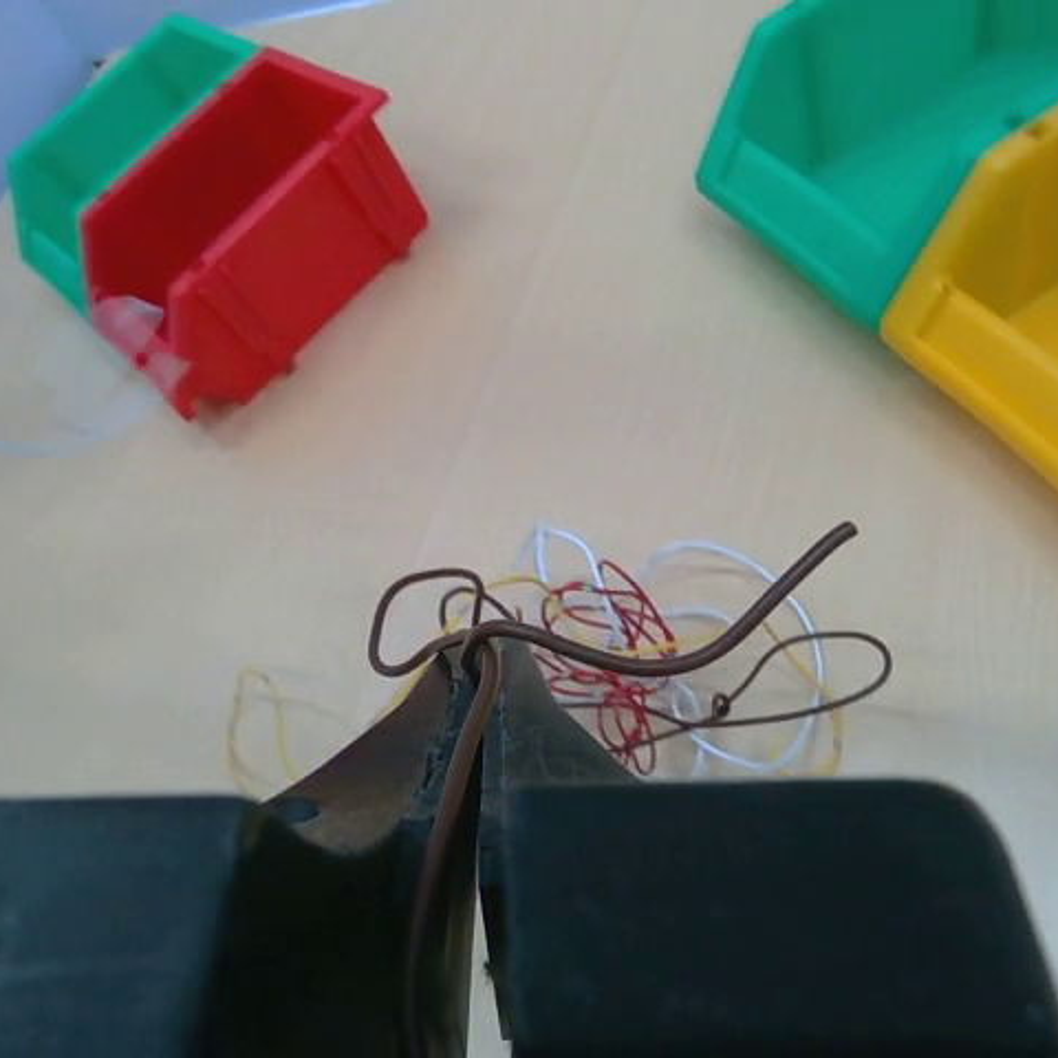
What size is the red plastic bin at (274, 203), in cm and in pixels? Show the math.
Physical size: about 18.7 cm
Edge pixels: (124, 351), (385, 98)
Size in the image = sqrt((385 - 124)^2 + (351 - 98)^2) = 363 px
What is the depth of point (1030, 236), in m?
0.30
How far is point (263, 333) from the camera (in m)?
0.43
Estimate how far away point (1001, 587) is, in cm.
28.3
